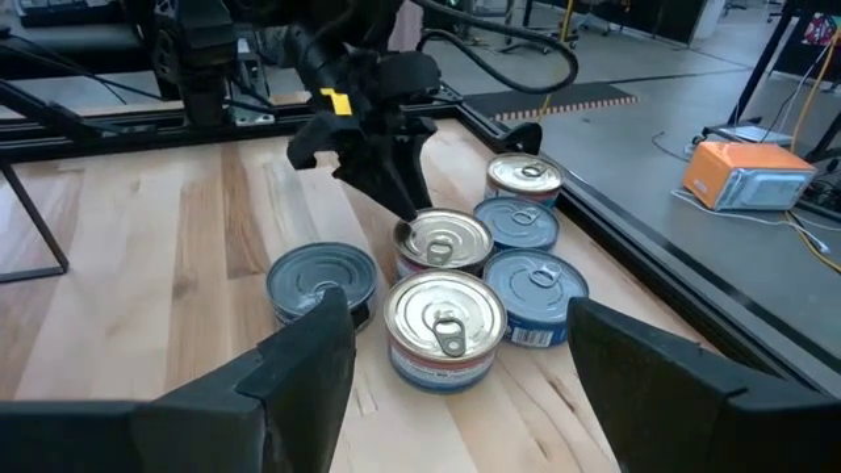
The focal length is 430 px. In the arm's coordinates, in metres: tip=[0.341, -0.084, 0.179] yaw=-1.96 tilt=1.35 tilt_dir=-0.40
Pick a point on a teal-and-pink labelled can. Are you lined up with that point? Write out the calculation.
Teal-and-pink labelled can: at (523, 176)
Where the gripper would land if lowered vertically: below the image
Error right in the image ≈ 0.102 m
Error up in the image ≈ 0.350 m
Image right, in the arm's axes = (cos(yaw), sin(yaw)) = (cos(-1.96), sin(-1.96)) = (-0.379, -0.925)
Image up, in the arm's axes = (-sin(yaw), cos(yaw)) = (0.925, -0.379)
Move = error right × image right + error up × image up = 0.102 × (-0.379, -0.925) + 0.350 × (0.925, -0.379) = (0.285, -0.227) m
New position = tip + move = (0.341, -0.084) + (0.285, -0.227) = (0.626, -0.311) m
Length of the move = √(0.285² + (-0.227)²) = 0.364 m
Lined up (within 0.02 m)? 0.364 ≥ 0.02, so no
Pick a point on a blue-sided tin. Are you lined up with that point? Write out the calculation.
Blue-sided tin: at (535, 281)
Where the gripper would land if lowered vertically: below the image
Error right in the image ≈ 0.085 m
Error up in the image ≈ 0.189 m
Image right, in the arm's axes = (cos(yaw), sin(yaw)) = (cos(-1.96), sin(-1.96)) = (-0.379, -0.925)
Image up, in the arm's axes = (-sin(yaw), cos(yaw)) = (0.925, -0.379)
Move = error right × image right + error up × image up = 0.085 × (-0.379, -0.925) + 0.189 × (0.925, -0.379) = (0.143, -0.150) m
New position = tip + move = (0.341, -0.084) + (0.143, -0.150) = (0.484, -0.234) m
Length of the move = √(0.143² + (-0.150)²) = 0.207 m
Lined up (within 0.02 m)? 0.207 ≥ 0.02, so no
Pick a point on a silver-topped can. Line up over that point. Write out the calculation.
Silver-topped can: at (444, 242)
Where the gripper would land if lowered vertically: below the image
Error right in the image ≈ 0.011 m
Error up in the image ≈ 0.222 m
Image right, in the arm's axes = (cos(yaw), sin(yaw)) = (cos(-1.96), sin(-1.96)) = (-0.379, -0.925)
Image up, in the arm's axes = (-sin(yaw), cos(yaw)) = (0.925, -0.379)
Move = error right × image right + error up × image up = 0.011 × (-0.379, -0.925) + 0.222 × (0.925, -0.379) = (0.201, -0.094) m
New position = tip + move = (0.341, -0.084) + (0.201, -0.094) = (0.542, -0.178) m
Length of the move = √(0.201² + (-0.094)²) = 0.222 m
Lined up to begin with (within 0.02 m)? 0.222 ≥ 0.02, so no
